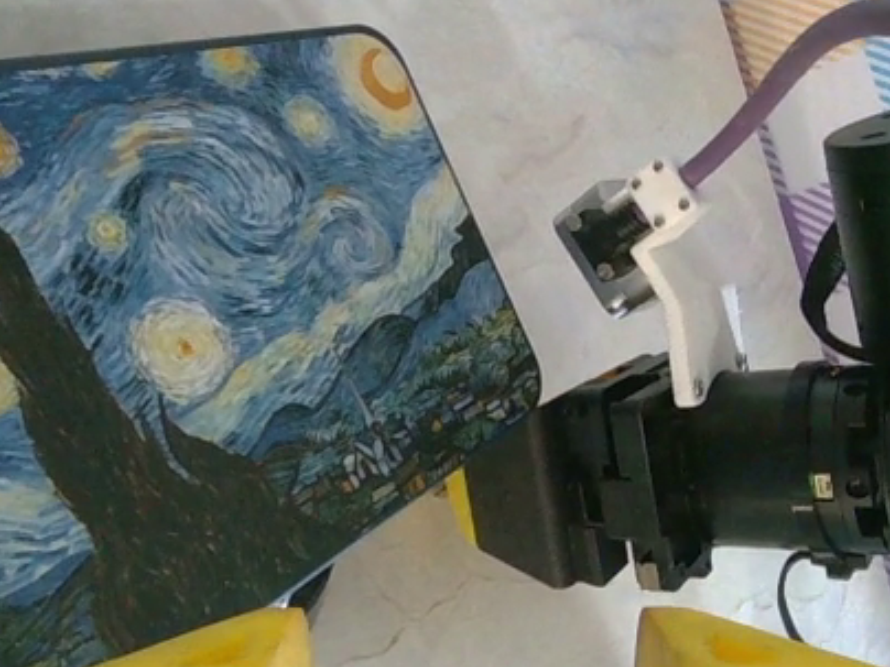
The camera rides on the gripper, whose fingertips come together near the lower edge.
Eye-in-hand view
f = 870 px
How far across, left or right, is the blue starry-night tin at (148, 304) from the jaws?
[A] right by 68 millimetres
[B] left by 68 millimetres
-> [B]
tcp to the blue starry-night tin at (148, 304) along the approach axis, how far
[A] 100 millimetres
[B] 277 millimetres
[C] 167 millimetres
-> [A]
